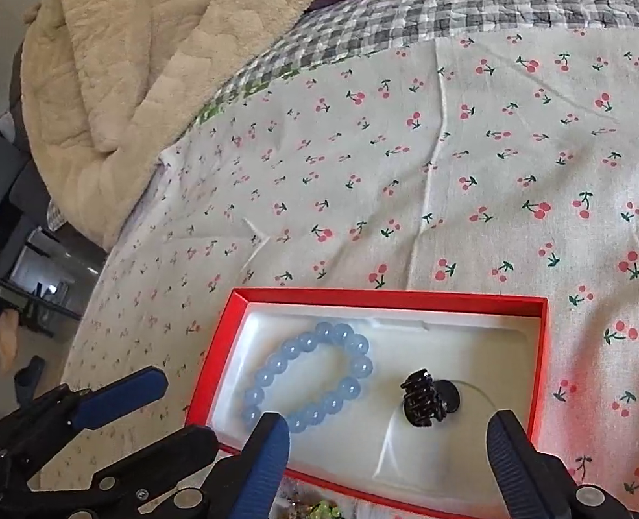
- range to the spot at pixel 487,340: 6.3 inches
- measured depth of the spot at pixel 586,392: 6.1 inches
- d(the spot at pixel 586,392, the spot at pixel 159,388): 8.7 inches
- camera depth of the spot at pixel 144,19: 23.6 inches
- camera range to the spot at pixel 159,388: 7.8 inches
